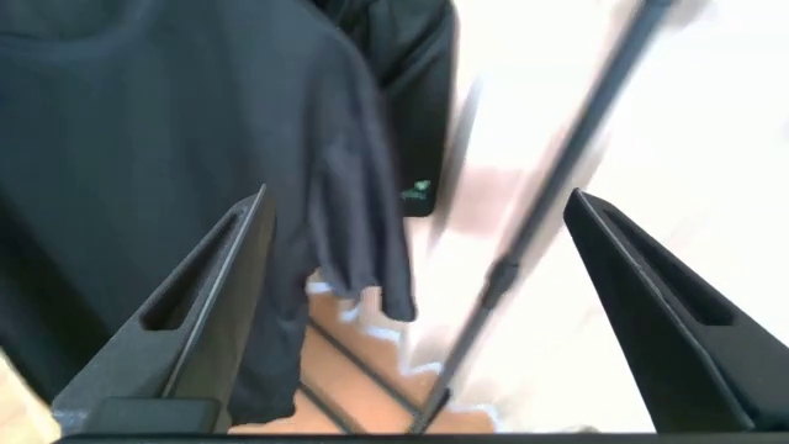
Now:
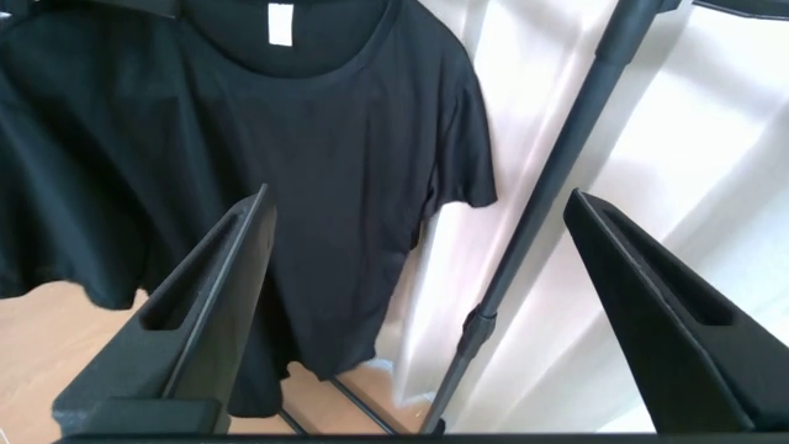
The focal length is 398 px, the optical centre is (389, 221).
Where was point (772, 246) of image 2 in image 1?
[783, 200]
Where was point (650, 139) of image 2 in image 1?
[673, 99]
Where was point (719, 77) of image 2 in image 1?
[745, 35]
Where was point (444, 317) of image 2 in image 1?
[455, 284]
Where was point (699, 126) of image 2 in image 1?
[722, 85]
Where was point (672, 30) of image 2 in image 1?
out of view
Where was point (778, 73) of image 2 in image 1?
out of view
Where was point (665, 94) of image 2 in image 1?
[691, 53]
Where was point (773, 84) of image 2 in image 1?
out of view
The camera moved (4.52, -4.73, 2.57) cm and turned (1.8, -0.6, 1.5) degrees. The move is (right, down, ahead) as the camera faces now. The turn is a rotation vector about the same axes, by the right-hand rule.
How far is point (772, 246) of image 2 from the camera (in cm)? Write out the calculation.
In image 1: (783, 200)
Lens distortion: too large to triangulate
Depth by eye ≈ 40.4 cm
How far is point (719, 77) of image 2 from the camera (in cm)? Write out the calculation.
In image 1: (745, 35)
Lens distortion: too large to triangulate
Depth by eye ≈ 36.6 cm
